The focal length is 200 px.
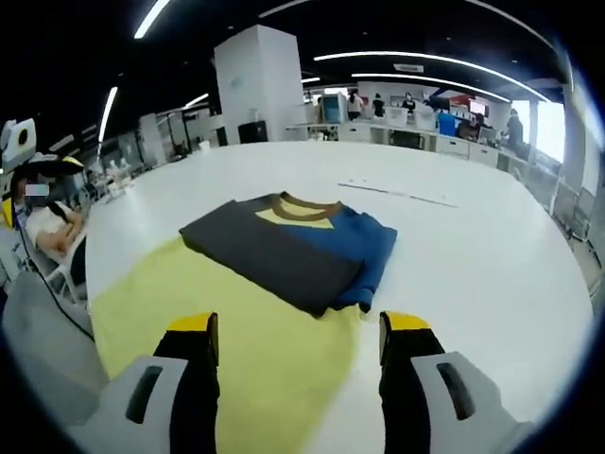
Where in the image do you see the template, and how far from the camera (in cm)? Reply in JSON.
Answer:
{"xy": [237, 327], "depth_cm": 17.9}

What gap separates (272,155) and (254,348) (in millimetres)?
809

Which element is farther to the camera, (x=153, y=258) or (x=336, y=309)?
(x=153, y=258)

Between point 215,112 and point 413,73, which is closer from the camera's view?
point 215,112

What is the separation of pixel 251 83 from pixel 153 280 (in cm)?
310.4

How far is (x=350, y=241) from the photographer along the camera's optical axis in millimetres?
270

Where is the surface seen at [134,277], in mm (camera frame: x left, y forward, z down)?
(274, 243, 84)

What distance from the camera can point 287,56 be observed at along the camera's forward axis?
7.883 feet

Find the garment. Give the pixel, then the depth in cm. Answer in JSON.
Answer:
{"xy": [288, 248], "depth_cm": 27.7}

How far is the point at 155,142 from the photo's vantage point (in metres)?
4.594

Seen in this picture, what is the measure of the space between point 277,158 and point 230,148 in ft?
2.207

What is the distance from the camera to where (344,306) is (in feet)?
0.608

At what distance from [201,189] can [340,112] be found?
2.071 meters

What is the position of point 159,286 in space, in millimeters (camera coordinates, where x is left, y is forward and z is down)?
(203, 230, 86)

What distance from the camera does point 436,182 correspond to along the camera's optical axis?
0.447 meters

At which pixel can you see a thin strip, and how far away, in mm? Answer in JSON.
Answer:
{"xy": [420, 199], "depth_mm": 373}

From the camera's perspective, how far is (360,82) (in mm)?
5183

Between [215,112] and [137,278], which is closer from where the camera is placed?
[137,278]

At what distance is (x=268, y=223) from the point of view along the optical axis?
1.119 ft

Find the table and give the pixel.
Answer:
[472, 256]

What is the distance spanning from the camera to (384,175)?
50.4cm
